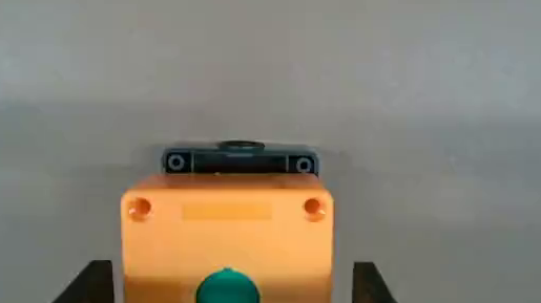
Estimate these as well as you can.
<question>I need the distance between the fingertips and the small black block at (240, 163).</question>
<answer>0.046 metres</answer>
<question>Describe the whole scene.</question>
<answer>A boxy object with a rounded part on its front sits against a plain, smooth background. A dark piece with two ring-shaped details is at its far edge. Two dark gripper tips reach in from the bottom of the view.</answer>
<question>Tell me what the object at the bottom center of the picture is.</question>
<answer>It is an orange box with a round green button on it.</answer>
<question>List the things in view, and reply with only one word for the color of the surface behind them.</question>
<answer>Gray</answer>
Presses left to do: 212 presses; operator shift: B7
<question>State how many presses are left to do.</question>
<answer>212 presses</answer>
